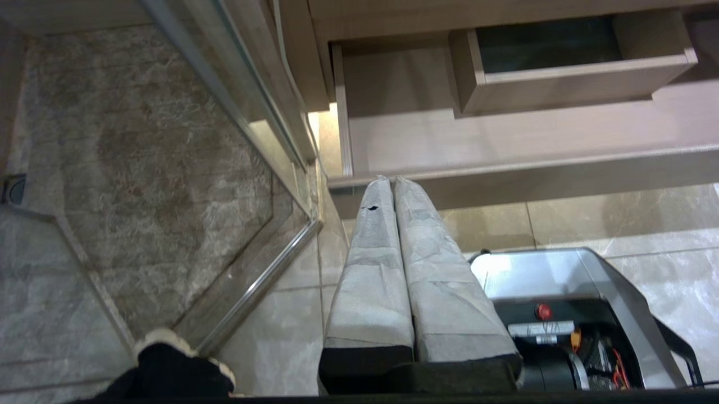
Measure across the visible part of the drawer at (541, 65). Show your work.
Physical span ≈ 39.2 cm
Opposite edges: (454, 74), (693, 50)
Span in pixels = sqrt((693 - 454)^2 + (74 - 50)^2) = 240 px
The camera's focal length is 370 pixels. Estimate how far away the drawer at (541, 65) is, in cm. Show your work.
Depth = focal length * physical span / span in pixels = 370 * 39.2 / 240 = 60.4 cm
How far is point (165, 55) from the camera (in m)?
0.820
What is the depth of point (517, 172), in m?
0.496
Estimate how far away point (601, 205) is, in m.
0.807
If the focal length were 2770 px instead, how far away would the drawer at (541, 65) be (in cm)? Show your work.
Depth = focal length * physical span / span in pixels = 2770 * 39.2 / 240 = 452.4 cm
